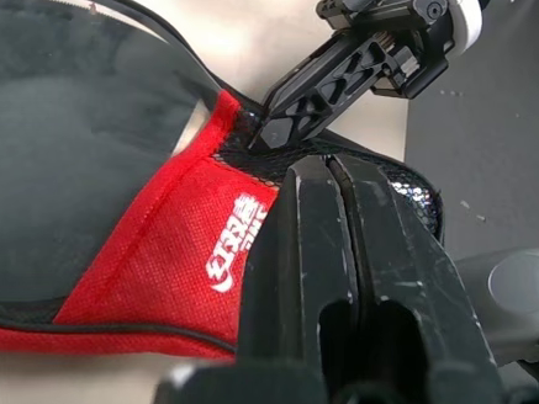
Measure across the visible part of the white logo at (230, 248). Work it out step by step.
Actual size ≈ 4.2 cm
Endpoints: (212, 287), (255, 198)
Size in pixels = √((255 − 212)² + (287 − 198)²) = 99 px
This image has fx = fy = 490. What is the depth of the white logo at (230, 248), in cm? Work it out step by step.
Depth = focal length × actual size ÷ size in pixels = 490 × 4.2 ÷ 99 = 20.8 cm
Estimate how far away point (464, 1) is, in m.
0.20
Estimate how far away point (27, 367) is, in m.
0.17
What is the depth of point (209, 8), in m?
0.34
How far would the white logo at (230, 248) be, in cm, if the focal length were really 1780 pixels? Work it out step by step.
Depth = focal length × actual size ÷ size in pixels = 1780 × 4.2 ÷ 99 = 75.5 cm
